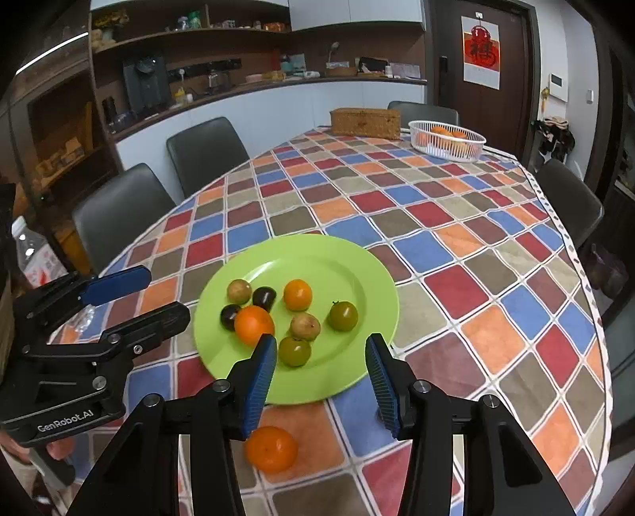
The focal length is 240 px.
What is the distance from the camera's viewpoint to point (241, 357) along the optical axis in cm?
21.7

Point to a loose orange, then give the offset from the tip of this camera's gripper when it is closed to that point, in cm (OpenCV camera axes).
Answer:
(271, 449), offset (-3.6, 8.7, 0.8)

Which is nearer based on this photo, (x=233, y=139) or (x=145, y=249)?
(x=145, y=249)

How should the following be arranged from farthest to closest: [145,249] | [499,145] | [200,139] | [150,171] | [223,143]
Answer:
[499,145]
[223,143]
[200,139]
[150,171]
[145,249]

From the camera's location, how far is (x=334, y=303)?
24.0cm

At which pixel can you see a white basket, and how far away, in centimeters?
(447,141), 54.4 centimeters

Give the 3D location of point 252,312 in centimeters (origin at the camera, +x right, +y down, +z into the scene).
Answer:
(-6.4, 3.6, 22.1)

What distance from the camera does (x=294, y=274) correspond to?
29.7 cm

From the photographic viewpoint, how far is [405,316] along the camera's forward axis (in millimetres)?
247

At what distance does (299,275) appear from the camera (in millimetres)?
296

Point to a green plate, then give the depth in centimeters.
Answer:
(318, 258), 30.6 centimeters

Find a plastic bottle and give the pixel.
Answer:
(38,254)

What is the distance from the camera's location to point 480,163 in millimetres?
582

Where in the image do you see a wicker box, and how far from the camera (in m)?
(365, 123), 0.742 m

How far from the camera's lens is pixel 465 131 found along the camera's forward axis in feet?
2.108

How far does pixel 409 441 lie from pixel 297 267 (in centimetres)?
23.1

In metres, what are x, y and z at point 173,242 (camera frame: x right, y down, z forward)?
(-0.278, -0.058, 0.397)

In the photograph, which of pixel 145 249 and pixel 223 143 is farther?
pixel 223 143

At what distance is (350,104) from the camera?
1569 mm

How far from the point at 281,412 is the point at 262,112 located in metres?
1.548

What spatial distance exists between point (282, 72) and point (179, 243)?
213.9 centimetres

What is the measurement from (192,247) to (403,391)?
1.306ft
